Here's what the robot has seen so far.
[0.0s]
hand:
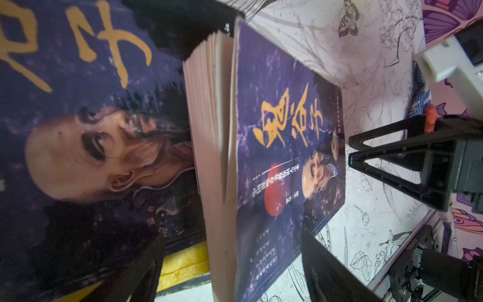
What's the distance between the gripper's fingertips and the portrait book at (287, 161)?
approximately 6.5 cm

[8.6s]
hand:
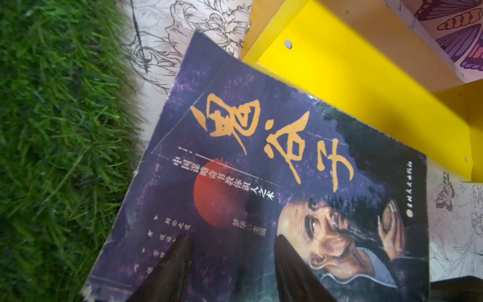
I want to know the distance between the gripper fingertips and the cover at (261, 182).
approximately 3.7 cm

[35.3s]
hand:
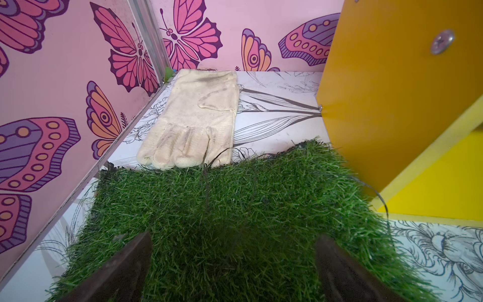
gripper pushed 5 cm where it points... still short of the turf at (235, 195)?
yes

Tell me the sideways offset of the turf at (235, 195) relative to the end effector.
right 0.5 cm

